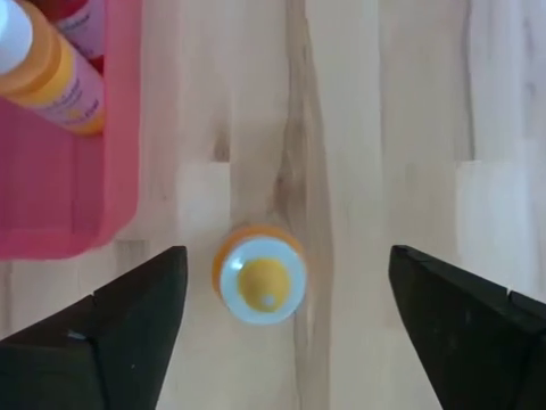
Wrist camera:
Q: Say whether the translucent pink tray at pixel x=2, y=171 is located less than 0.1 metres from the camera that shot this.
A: No.
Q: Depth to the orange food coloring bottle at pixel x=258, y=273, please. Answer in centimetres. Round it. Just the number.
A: 11
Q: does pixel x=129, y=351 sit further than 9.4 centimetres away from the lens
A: No.
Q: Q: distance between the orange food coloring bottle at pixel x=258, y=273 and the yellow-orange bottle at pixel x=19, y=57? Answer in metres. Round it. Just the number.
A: 0.11
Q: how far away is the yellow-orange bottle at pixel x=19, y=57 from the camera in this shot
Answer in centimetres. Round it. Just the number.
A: 12
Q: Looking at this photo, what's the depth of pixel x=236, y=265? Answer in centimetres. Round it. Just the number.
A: 11
